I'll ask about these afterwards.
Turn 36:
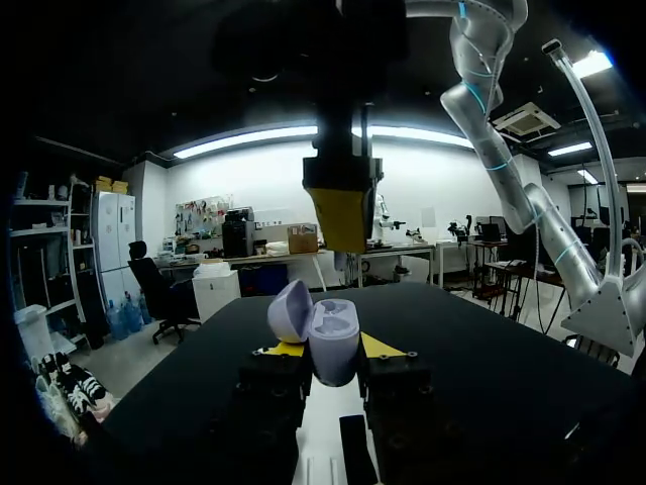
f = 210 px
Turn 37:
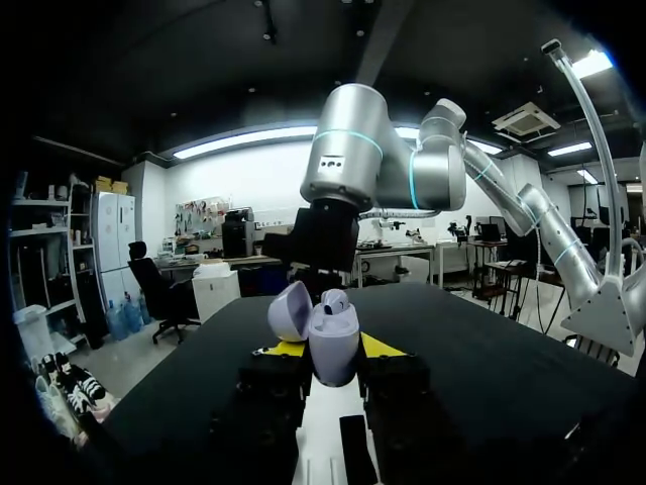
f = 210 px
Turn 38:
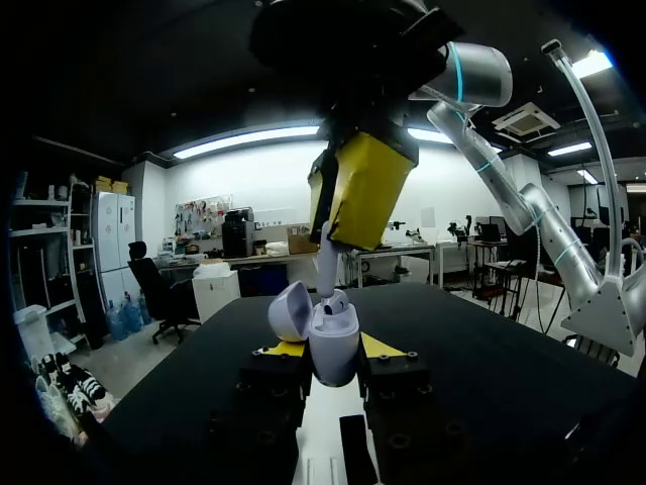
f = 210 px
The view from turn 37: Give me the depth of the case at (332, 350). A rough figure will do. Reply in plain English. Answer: Its depth is about 9 cm.
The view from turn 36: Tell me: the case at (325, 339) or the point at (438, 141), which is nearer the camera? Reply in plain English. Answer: Pretty sure it's the case at (325, 339).
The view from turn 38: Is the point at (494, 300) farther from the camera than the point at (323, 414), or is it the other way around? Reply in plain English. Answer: The point at (494, 300) is the more distant one.
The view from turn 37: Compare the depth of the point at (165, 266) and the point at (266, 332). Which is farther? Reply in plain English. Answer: The point at (165, 266) sits farther back.
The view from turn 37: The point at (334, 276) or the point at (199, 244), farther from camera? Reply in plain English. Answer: The point at (199, 244) is the more distant one.
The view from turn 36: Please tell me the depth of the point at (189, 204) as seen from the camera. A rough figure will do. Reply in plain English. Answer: Maybe 290 cm.
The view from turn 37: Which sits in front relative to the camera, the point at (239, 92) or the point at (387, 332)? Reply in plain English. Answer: The point at (387, 332).
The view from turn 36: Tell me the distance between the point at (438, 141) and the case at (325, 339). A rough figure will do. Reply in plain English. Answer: I get 417 cm.
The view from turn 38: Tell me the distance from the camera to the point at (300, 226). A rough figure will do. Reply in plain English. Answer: 253 cm, roughly.
